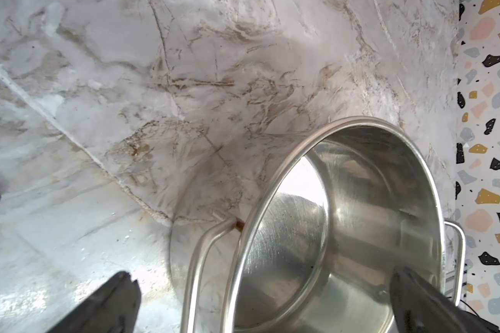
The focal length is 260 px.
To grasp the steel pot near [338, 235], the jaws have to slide right.
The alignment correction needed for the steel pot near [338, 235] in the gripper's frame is 112 millimetres to the right and 214 millimetres down.
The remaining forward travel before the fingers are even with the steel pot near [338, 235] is 222 millimetres.
